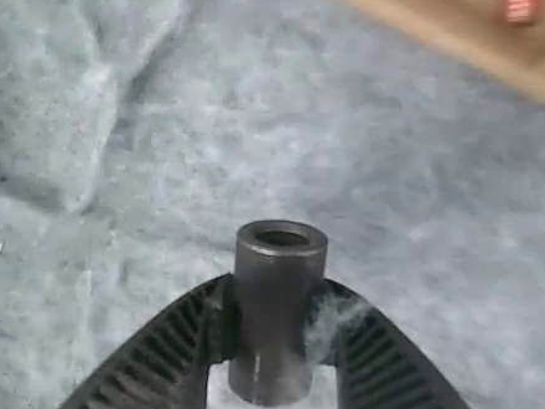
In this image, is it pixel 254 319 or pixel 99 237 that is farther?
pixel 99 237

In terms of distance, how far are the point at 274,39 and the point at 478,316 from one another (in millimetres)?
97

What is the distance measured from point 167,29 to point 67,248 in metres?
0.07

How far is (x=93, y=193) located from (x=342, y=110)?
76 mm

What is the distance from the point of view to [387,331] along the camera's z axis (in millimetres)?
106

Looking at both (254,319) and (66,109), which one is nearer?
(254,319)

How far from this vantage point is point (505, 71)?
0.397 ft

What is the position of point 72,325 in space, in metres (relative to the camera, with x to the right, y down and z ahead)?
(-0.059, 0.036, 0.172)

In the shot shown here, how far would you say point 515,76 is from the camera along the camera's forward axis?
12.1 cm

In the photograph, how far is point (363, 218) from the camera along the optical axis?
0.514 feet

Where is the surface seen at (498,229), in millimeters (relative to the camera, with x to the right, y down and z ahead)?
(63, 7, 152)

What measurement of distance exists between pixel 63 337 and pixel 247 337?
0.268 feet

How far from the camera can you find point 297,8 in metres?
0.15

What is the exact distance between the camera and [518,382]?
0.519 ft

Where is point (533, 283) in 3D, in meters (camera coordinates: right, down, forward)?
(0.074, 0.022, 0.154)

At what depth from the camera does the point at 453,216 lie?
0.15 m

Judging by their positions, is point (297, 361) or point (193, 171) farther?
point (193, 171)

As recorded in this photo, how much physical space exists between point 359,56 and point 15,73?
0.10 metres

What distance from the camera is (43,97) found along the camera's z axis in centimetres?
16.5

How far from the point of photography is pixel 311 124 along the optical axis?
0.510 ft
